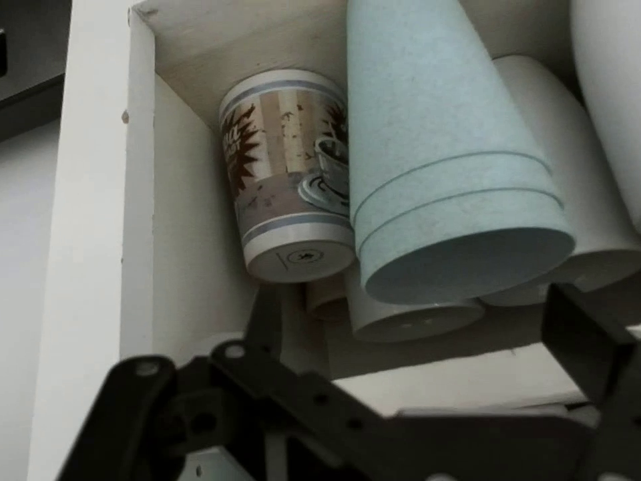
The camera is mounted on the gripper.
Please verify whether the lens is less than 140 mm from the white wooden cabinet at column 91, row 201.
No.
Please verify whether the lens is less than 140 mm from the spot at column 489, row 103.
No.
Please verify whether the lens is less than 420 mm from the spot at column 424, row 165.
Yes.
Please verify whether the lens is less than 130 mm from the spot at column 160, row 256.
No.
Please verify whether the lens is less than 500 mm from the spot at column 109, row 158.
Yes.
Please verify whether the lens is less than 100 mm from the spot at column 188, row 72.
No.
